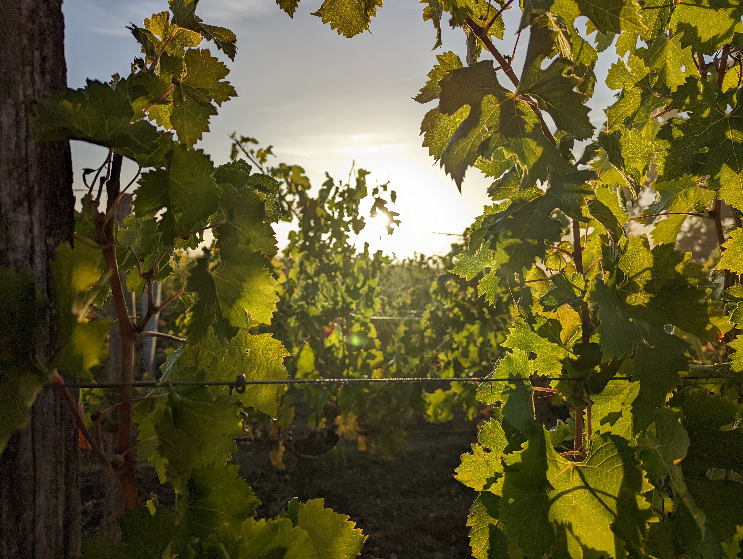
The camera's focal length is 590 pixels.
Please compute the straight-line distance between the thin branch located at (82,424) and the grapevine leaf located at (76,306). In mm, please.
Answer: 93 millimetres
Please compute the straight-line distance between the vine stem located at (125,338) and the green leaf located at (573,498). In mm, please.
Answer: 435 millimetres
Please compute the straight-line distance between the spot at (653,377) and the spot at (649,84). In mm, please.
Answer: 386 millimetres
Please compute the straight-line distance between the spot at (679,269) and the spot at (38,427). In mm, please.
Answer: 568 millimetres
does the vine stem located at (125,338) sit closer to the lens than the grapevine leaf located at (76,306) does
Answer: No
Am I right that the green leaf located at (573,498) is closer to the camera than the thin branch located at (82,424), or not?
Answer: No
